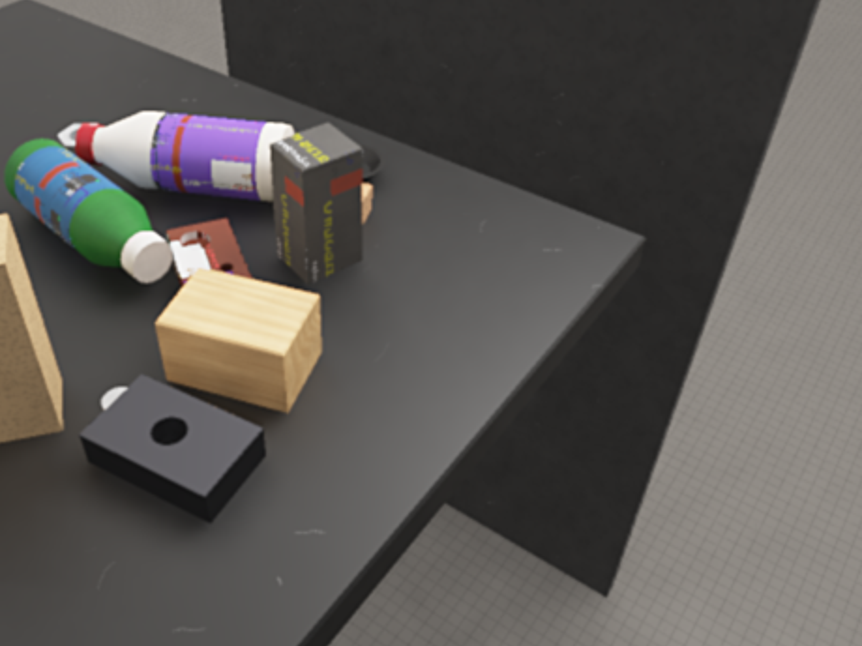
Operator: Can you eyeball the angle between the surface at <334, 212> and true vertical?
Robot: 0 degrees
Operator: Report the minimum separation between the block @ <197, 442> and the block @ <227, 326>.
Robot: 2cm
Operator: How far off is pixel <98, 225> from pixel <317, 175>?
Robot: 15cm
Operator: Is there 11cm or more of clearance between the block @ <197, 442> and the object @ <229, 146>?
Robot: yes
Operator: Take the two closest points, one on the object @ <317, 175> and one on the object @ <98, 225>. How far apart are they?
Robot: 7cm
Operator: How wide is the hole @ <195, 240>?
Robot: 2cm
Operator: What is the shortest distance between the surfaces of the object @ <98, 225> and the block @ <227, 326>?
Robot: 5cm
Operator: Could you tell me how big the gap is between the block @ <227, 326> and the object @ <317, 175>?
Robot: 6cm
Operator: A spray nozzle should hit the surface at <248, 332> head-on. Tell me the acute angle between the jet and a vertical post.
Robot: 0 degrees
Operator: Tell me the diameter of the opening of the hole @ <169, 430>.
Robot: 2cm
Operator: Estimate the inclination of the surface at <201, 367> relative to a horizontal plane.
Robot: 90 degrees
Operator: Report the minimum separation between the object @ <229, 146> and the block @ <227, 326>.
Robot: 12cm
